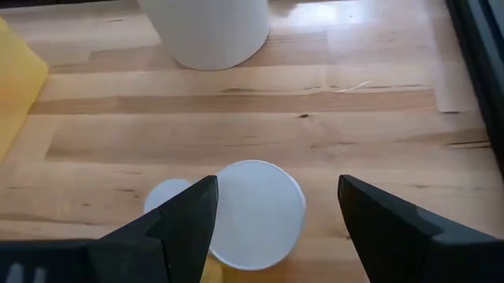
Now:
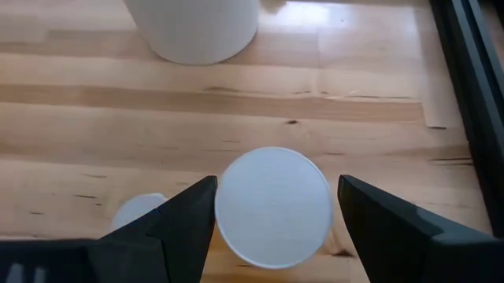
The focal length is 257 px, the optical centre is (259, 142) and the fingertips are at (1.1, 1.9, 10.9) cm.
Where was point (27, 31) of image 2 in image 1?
[74, 53]
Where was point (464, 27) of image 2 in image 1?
[476, 12]
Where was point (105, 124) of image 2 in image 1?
[138, 128]
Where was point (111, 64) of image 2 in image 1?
[140, 75]
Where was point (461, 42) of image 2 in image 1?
[472, 25]
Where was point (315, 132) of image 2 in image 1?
[326, 124]
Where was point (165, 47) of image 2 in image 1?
[185, 56]
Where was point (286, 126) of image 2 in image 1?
[298, 120]
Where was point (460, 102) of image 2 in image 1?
[475, 85]
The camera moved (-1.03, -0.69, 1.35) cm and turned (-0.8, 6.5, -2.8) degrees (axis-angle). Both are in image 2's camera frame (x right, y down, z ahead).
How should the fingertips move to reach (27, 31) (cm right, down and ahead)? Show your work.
Match in image 1: (74, 53)
Lens distortion: small
Corrected for the turn = (74, 53) rotated by (0.8, -6.5, 2.8) degrees = (30, 30)
Disparity in x = 30 − 27 = 3 px, too small to triangulate
Depth by eye ≈ 21.8 cm
Right of the camera ≈ -19.8 cm
Down from the camera ≈ -9.6 cm
From the fingertips = (right, down, depth) − fingertips = (-19.8, -9.6, 21.8) − (1.1, 1.9, 10.9) = (-20.9, -11.5, 10.9) cm
Would closing now pinch that exact spot? no
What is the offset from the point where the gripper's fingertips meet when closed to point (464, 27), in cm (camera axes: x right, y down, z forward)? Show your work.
Match in image 1: (476, 12)
Lens distortion: small
Corrected for the turn = (476, 12) rotated by (0.8, -6.5, 2.8) degrees = (437, 28)
Disparity in x = 437 − 464 = -27 px
Pixels from centre = 437 − 259 = 178 px
Depth = (focal length × move right − pixels from centre × move ahead) ÷ disparity = (257 × (-1.03) − 178 × 1.35) ÷ (-27) = (-264.71 − 240.3) ÷ (-27) = -505.01 ÷ (-27) = 18.7 cm
Right of the camera ≈ 15.1 cm
Down from the camera ≈ -8.5 cm
From the fingertips = (right, down, depth) − fingertips = (15.1, -8.5, 18.7) − (1.1, 1.9, 10.9) = (14.0, -10.4, 7.8) cm
Would closing now pinch that exact spot? no
